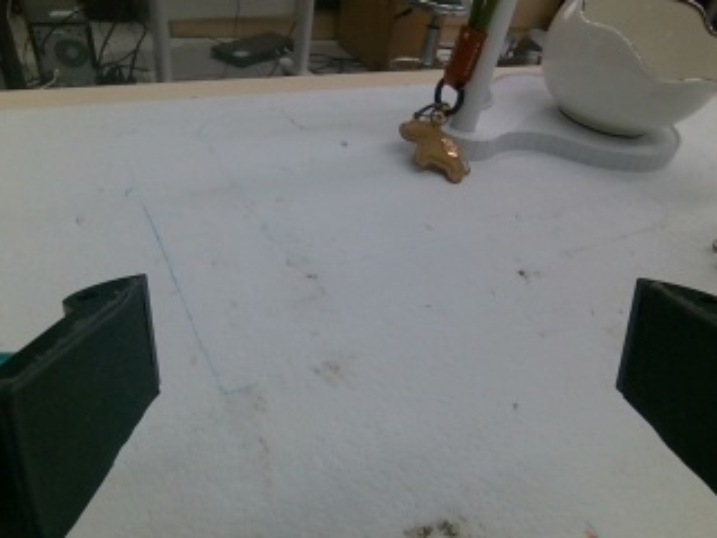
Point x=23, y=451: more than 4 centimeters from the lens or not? yes
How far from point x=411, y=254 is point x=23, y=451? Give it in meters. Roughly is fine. approx 0.22 meters
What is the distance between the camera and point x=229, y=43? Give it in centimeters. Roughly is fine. About 220 centimeters.
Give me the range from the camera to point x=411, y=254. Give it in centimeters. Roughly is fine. Estimated at 26 centimeters.
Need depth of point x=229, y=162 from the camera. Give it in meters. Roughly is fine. About 0.30 meters.
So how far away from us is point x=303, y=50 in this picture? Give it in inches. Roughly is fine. 78 inches or so.
